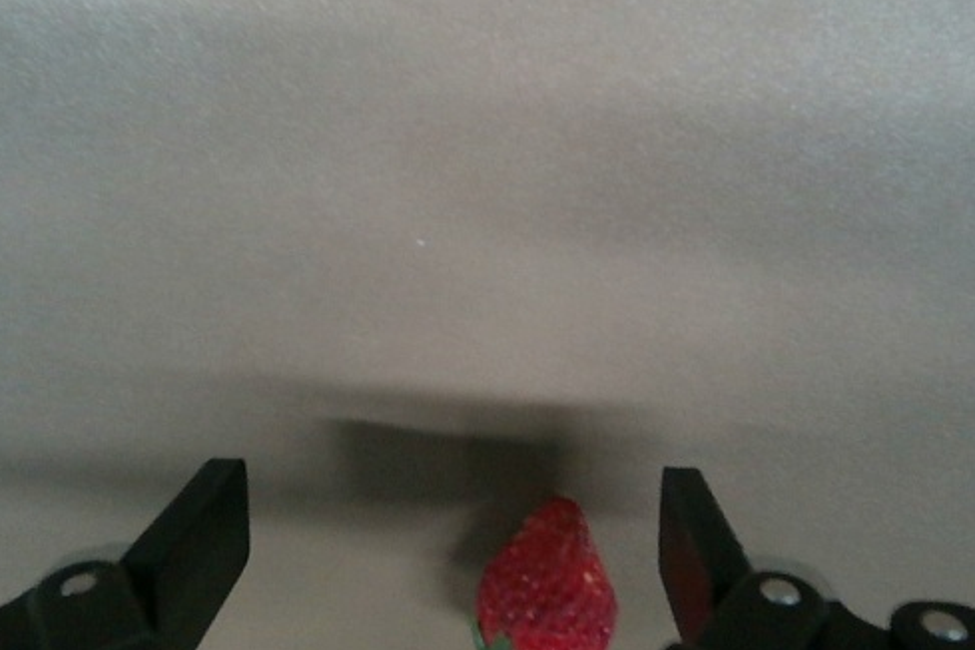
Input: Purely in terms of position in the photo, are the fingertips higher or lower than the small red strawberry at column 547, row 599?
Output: higher
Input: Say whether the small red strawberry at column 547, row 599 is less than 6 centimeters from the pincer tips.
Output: yes
